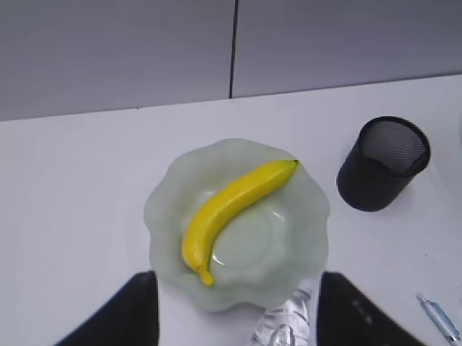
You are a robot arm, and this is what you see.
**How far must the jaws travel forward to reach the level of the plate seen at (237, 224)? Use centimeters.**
40.0 cm

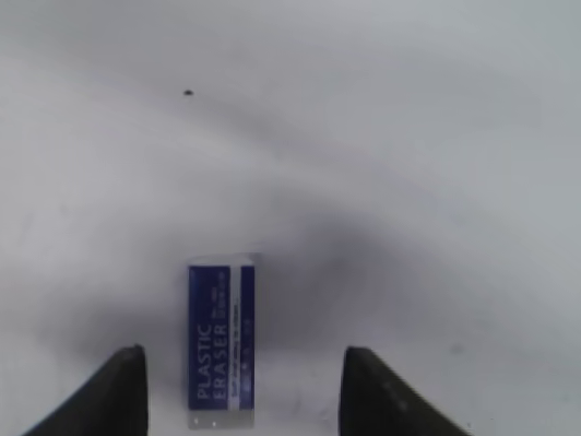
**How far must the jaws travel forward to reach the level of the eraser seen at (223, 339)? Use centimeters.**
3.5 cm

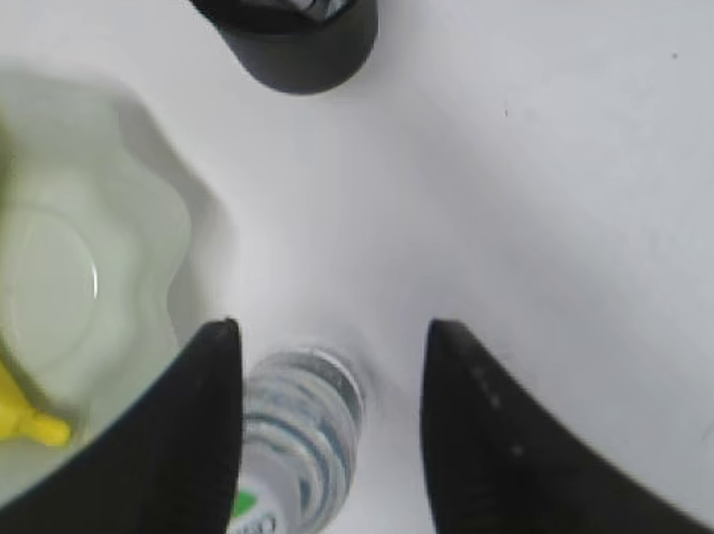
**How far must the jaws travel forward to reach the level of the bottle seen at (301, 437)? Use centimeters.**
9.1 cm

